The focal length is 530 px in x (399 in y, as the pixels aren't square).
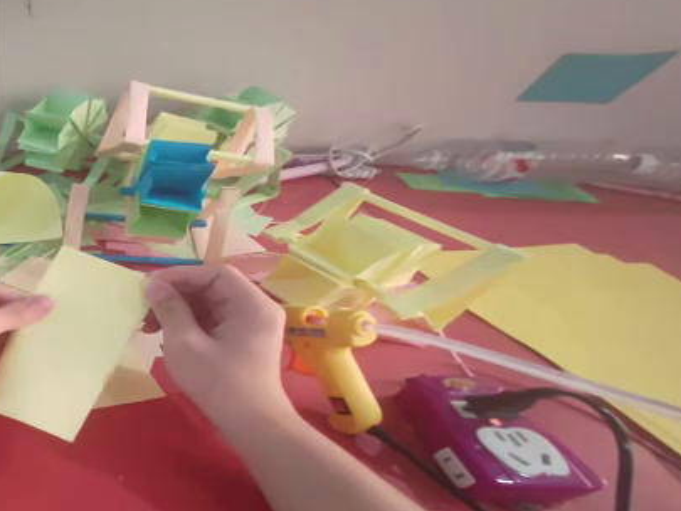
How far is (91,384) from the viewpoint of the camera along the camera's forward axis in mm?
284

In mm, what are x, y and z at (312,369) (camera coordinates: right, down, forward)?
(-10, 100, 401)

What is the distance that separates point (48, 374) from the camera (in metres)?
0.272

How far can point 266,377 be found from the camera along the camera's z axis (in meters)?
0.310

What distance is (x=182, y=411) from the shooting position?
0.362m

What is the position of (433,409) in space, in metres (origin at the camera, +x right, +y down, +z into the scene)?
(0.057, 0.134, 0.432)

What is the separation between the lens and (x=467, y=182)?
90.9 centimetres

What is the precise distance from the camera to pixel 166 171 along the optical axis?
0.444 m

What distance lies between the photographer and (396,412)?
0.441 m

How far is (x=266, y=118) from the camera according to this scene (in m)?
0.585

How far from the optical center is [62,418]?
0.262 meters

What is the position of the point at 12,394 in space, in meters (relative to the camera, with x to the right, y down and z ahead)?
(-0.157, 0.102, 0.256)
